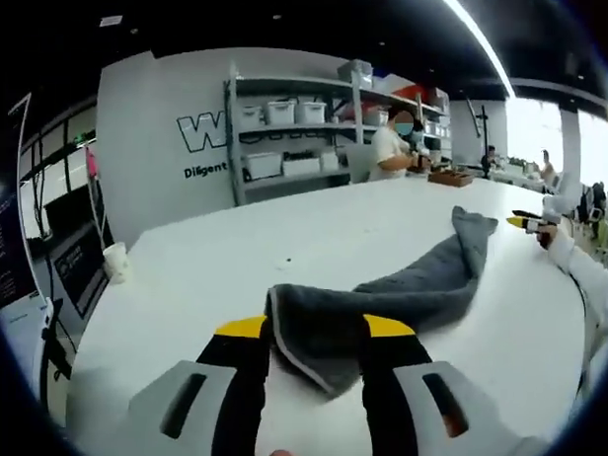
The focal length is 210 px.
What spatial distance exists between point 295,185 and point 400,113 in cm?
167.3

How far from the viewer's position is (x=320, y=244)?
0.497 m

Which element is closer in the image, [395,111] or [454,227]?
[454,227]

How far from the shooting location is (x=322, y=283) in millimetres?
349

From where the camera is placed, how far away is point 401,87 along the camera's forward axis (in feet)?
11.119

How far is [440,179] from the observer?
1128 millimetres

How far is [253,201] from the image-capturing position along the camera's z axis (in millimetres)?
2566

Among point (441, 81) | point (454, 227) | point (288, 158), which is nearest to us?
point (454, 227)

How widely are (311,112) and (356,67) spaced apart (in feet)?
3.558

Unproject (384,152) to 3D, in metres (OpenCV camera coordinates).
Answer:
(0.608, -0.574, 1.438)

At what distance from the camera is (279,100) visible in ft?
7.671

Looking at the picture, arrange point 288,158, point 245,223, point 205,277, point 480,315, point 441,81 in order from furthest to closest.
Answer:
point 441,81 > point 288,158 > point 245,223 > point 205,277 > point 480,315

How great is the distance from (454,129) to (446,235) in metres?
5.903

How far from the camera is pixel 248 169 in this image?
2.179 meters

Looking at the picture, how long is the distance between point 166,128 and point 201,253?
7.481ft

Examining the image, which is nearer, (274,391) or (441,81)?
(274,391)

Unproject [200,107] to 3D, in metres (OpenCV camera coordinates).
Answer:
(-1.260, -1.445, 1.997)

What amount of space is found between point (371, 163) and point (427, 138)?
3.599 metres

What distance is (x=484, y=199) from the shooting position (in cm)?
73.6

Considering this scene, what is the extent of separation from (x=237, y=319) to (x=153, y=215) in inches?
98.51

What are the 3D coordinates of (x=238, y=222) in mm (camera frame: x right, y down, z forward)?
(-235, -19, 725)

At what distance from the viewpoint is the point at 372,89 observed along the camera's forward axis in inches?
91.49

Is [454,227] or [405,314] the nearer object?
[405,314]
